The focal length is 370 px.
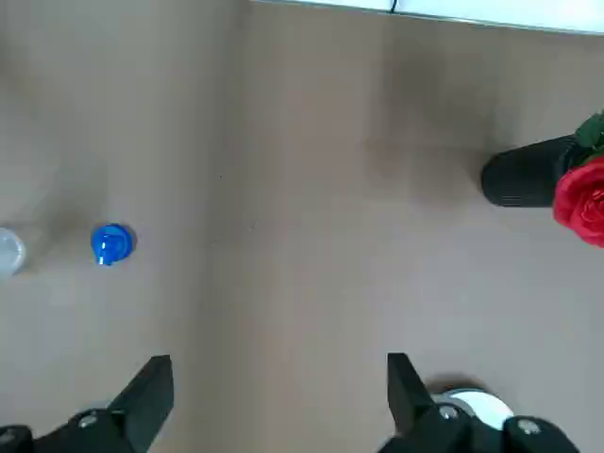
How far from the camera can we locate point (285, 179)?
0.641 metres

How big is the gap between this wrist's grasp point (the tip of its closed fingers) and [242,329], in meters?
0.522

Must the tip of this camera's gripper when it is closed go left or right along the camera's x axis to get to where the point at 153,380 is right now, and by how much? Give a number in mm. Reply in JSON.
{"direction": "left", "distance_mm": 42}

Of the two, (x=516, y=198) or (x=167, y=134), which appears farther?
(x=167, y=134)

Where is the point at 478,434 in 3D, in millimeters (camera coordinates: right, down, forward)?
(45, 53, 93)

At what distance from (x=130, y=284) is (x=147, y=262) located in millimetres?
49

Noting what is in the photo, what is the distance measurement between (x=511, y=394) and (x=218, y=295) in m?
0.575

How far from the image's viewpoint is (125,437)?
9.9cm

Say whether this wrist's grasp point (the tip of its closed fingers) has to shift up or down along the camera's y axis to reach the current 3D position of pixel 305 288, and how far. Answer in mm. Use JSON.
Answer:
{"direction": "down", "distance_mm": 53}

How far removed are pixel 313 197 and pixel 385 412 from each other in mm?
418

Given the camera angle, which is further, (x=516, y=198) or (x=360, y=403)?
(x=360, y=403)

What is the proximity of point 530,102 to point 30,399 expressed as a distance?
40.81 inches

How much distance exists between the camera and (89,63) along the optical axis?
0.617 m

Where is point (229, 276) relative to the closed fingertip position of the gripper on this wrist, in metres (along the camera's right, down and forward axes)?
(-0.121, 0.030, 0.490)

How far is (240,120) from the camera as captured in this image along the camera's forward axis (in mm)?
632

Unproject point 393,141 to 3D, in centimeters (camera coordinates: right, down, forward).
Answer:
(15.9, -15.4, 64.6)

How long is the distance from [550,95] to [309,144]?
448 mm

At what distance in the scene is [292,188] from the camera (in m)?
0.642

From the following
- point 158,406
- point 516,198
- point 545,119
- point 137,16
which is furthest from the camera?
point 545,119

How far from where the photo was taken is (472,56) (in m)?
0.645

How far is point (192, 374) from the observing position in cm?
65.1

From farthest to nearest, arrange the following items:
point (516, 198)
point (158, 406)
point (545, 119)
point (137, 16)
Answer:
point (545, 119) > point (137, 16) > point (516, 198) > point (158, 406)

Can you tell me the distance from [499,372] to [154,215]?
692 mm

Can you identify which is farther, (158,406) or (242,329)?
(242,329)

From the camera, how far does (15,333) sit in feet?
2.077

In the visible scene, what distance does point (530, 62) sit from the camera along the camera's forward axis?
0.651 metres

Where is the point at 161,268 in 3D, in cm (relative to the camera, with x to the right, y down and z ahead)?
(-24.8, 7.1, 64.0)
